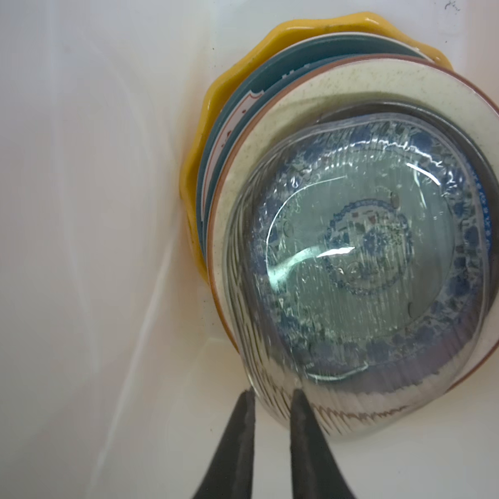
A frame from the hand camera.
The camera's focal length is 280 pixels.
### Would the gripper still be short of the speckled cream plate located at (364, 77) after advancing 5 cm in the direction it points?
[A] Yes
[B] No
A

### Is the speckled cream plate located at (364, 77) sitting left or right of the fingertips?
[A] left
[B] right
B

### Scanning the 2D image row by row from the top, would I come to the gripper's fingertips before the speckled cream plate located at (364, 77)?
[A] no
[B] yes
A

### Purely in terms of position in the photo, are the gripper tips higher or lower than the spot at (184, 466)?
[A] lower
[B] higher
B

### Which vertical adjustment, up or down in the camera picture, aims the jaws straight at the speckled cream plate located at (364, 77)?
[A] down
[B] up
B

